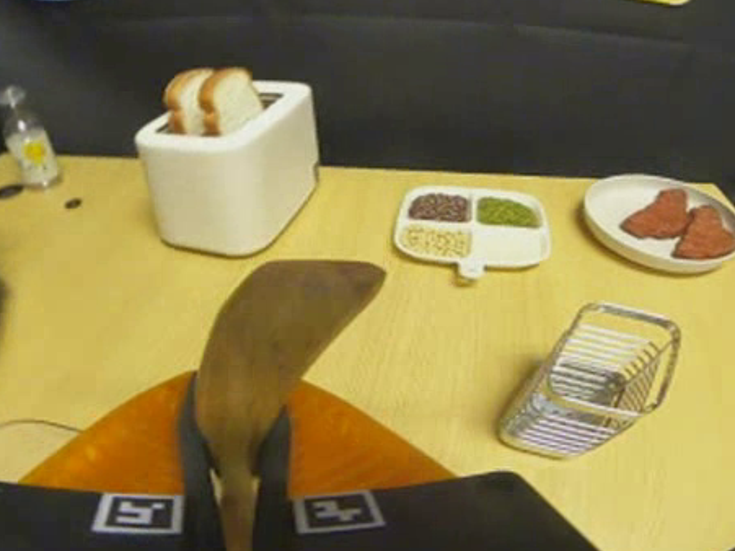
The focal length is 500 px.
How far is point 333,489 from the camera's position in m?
0.09

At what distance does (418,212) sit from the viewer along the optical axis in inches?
20.42

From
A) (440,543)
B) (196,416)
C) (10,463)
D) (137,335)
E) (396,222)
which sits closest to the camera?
(440,543)

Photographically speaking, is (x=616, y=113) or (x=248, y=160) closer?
(x=248, y=160)

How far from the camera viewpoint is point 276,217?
46.5 centimetres

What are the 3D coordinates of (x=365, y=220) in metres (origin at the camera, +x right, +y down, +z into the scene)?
(-0.001, -0.064, 0.519)

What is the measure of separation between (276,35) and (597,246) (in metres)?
0.52

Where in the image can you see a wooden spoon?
(272,336)

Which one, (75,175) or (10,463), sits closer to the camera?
(10,463)

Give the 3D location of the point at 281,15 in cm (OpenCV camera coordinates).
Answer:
(-9.8, -39.6, 57.6)

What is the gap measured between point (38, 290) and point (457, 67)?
1.983 ft

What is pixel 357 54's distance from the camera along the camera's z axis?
0.61 m

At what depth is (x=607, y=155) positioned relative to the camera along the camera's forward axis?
0.69m

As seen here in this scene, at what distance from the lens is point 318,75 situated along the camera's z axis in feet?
2.10

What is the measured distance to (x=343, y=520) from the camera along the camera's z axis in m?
0.07

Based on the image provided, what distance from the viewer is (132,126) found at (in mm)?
717

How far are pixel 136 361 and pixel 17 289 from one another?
0.604ft

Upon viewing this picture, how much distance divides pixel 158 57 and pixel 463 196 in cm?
50.2
